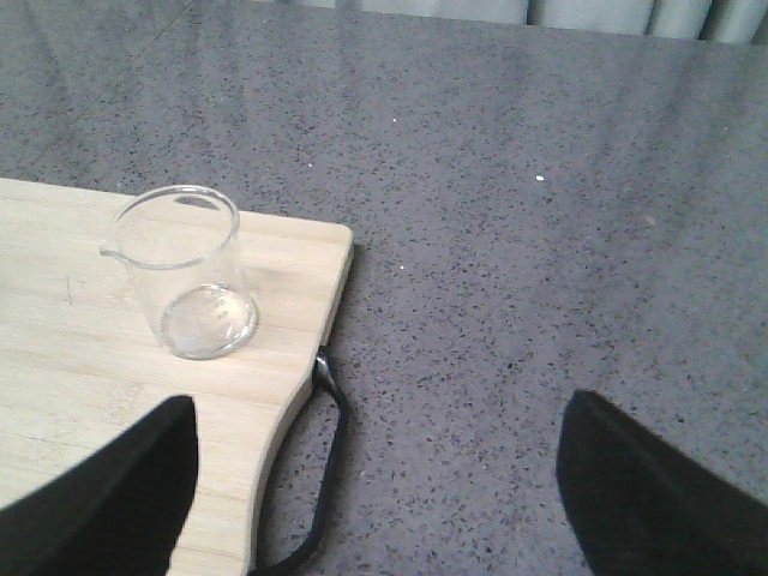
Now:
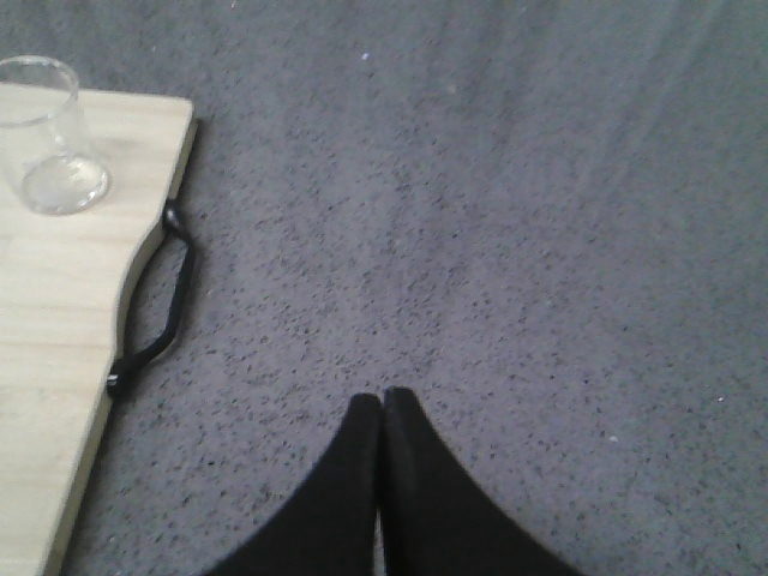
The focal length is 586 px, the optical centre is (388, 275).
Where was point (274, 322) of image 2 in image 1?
[445, 531]
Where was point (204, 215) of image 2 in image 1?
[358, 363]
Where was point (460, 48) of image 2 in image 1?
[653, 172]
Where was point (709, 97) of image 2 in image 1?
out of view
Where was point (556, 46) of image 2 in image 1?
out of view
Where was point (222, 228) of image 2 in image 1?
[379, 384]
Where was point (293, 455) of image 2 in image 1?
out of view
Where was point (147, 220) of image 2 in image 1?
[295, 373]
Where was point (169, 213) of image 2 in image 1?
[321, 364]
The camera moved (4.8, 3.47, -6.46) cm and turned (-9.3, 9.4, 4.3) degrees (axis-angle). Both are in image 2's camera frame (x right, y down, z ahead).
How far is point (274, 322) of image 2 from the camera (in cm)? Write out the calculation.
In image 1: (445, 531)
Lens distortion: small
Corrected for the turn = (445, 531) rotated by (9.3, -9.4, -4.3) degrees = (363, 422)
Parallax in y = 422 - 322 = 100 px
Pixels from centre = 422 - 275 = 147 px
Depth = (focal length * move down - pixels from centre * move ahead) / parallax = (586 * 3.47 - 147 * (-6.46)) / 100 = (2033.42 - (-949.62)) / 100 = 2983.04 / 100 = 29.8 cm
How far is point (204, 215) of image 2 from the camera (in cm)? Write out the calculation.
In image 1: (358, 363)
Lens distortion: small
Corrected for the turn = (358, 363) rotated by (9.3, -9.4, -4.3) degrees = (264, 274)
Parallax in x = 264 - 204 = 60 px
Pixels from centre = 264 - 388 = -124 px
Depth = (focal length * move right - pixels from centre * move ahead) / parallax = (586 * 4.8 - (-124) * (-6.46)) / 60 = (2812.8 - 801.04) / 60 = 2011.76 / 60 = 33.5 cm
